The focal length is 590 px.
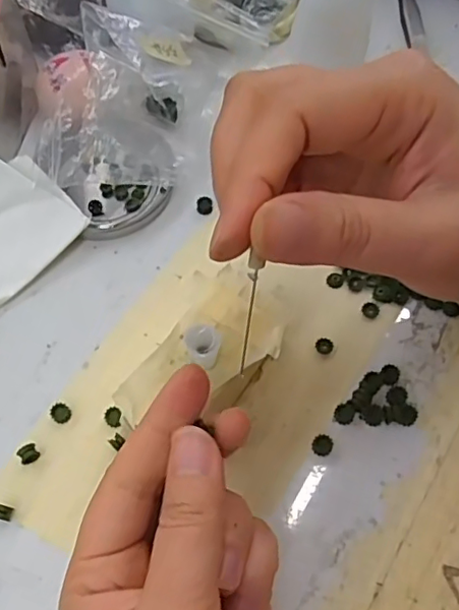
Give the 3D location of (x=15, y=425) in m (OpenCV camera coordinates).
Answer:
(-0.099, 0.056, 0.263)

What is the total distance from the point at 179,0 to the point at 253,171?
0.780ft

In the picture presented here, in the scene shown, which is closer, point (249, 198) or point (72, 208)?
point (249, 198)

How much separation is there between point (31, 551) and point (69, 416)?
0.196ft

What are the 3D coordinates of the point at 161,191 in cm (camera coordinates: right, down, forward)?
(-3.8, -6.2, 32.5)

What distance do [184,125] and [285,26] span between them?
9.6cm

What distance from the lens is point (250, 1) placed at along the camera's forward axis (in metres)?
0.381

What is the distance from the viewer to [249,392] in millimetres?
269

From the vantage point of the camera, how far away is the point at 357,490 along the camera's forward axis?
0.812 ft

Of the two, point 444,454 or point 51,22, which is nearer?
point 444,454

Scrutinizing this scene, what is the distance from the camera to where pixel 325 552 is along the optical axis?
0.236 m

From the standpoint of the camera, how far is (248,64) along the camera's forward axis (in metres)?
0.375

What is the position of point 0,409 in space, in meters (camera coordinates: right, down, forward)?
(-0.107, 0.049, 0.267)

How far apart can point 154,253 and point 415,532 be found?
0.181 meters

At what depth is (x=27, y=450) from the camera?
25.1cm

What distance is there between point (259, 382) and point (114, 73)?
175 mm

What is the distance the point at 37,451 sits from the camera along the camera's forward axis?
0.254 meters

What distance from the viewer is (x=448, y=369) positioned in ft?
0.900

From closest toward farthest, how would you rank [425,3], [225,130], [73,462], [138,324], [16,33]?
[225,130] < [73,462] < [138,324] < [16,33] < [425,3]

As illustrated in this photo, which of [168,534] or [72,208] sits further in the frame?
[72,208]

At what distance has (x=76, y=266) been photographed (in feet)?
1.003

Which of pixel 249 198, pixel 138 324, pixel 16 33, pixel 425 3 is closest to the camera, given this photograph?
pixel 249 198

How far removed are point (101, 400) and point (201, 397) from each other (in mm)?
95
